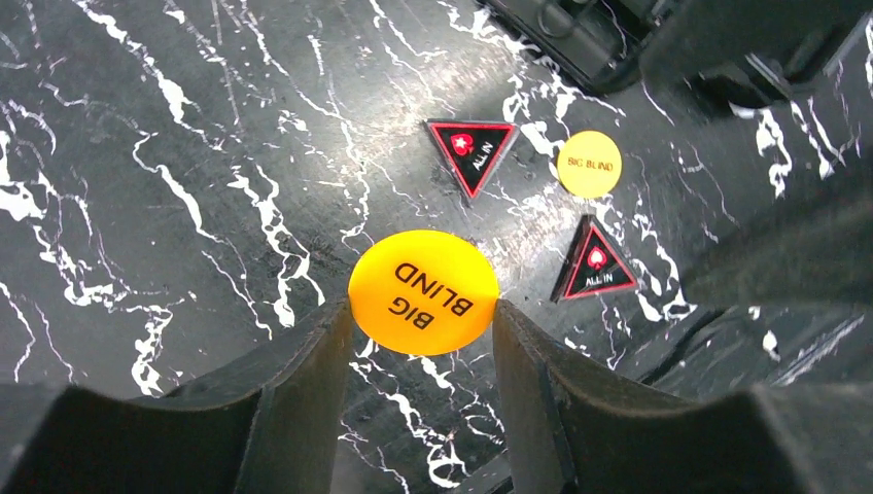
- Grasp planning: width of the gripped orange disc? I need it in centimeters.
- 4.9 centimetres.
- Distance of the gripped orange disc from the lens? I need it in centimeters.
- 14.2 centimetres.
